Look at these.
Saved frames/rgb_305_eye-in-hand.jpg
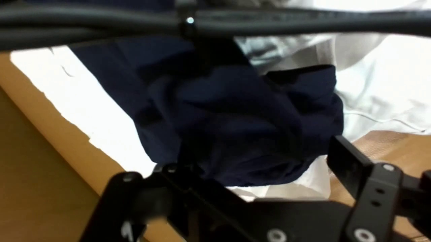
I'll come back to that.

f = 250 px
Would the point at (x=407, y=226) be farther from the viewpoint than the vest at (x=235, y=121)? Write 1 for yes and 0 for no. 1
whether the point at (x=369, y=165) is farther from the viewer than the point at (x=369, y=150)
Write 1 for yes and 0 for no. 0
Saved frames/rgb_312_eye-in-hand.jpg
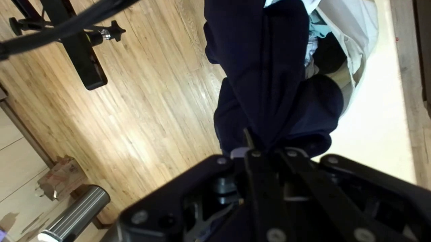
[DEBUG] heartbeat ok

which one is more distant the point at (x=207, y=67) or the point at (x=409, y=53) the point at (x=207, y=67)
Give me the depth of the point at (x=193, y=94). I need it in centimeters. about 176.6cm
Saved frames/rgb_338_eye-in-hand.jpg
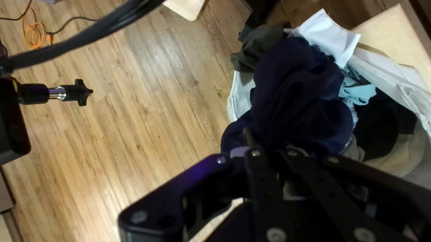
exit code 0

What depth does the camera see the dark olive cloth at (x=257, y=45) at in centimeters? about 55.5cm
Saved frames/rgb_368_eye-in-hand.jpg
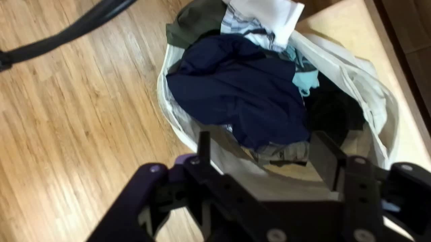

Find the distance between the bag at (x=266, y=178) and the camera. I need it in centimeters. about 55.2cm
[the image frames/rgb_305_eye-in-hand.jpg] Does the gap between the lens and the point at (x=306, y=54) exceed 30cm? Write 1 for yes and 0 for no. 0
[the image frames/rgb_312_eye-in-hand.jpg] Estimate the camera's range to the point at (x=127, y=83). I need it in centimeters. about 189.4cm
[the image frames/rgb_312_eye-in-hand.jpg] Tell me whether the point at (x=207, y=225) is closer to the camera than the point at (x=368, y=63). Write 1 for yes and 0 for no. 1
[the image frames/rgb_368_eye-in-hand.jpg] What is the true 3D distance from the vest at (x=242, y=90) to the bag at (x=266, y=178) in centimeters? about 21.5cm
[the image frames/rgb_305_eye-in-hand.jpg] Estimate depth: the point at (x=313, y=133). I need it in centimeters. about 16.4cm
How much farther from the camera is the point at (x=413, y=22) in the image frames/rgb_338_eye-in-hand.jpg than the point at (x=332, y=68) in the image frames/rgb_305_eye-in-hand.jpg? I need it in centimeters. 88.5cm
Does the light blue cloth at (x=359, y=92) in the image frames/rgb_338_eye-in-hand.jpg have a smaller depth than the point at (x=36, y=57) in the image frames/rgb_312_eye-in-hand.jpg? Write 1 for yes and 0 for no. 1
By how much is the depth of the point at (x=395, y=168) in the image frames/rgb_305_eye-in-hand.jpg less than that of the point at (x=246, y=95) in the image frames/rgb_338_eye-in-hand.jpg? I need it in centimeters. 50.4cm
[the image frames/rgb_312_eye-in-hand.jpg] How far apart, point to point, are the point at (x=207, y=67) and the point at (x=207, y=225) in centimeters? about 157.1cm
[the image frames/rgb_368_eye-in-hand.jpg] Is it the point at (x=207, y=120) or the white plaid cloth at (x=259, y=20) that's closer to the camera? the white plaid cloth at (x=259, y=20)
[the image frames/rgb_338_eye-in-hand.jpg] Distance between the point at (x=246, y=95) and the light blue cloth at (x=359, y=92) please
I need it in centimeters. about 24.7cm
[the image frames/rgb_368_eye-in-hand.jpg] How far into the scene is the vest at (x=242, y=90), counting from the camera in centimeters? about 46.0cm
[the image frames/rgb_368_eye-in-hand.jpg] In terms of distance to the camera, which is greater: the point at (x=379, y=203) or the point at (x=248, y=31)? the point at (x=248, y=31)
